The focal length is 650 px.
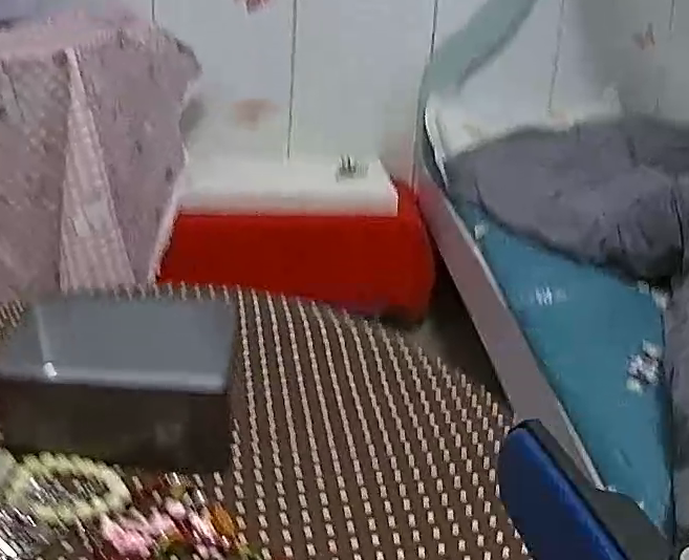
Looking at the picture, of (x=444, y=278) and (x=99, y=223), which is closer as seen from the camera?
(x=99, y=223)

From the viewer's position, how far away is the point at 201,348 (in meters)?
0.37

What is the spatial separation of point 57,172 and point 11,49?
0.828 feet

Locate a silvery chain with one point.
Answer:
(7, 539)

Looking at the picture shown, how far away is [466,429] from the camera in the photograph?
1.385 ft

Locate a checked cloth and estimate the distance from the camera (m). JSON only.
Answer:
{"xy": [19, 158], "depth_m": 1.036}

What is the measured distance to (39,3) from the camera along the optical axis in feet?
5.05

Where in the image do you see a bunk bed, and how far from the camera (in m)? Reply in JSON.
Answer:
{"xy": [584, 350], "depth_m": 1.015}

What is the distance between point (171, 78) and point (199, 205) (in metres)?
0.33

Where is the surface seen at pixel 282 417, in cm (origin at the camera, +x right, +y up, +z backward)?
(-3.9, -9.1, -42.0)

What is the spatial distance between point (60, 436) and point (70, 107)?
820 mm

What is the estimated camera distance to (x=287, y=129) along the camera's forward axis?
1.82 metres

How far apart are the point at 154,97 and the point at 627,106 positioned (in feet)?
4.67

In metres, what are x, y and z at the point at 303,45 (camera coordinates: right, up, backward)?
(-0.101, 0.646, -1.711)

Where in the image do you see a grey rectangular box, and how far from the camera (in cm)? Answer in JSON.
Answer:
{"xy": [117, 388], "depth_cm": 33.1}

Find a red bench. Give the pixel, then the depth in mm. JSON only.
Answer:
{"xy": [292, 242], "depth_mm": 1602}

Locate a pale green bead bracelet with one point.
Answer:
(70,491)

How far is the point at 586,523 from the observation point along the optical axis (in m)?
0.09

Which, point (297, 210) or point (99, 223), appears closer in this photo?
point (99, 223)

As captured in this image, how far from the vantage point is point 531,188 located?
141.9 cm

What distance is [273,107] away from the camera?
1787 millimetres

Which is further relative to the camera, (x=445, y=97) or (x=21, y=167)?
(x=445, y=97)

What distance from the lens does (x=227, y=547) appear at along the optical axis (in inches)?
12.56
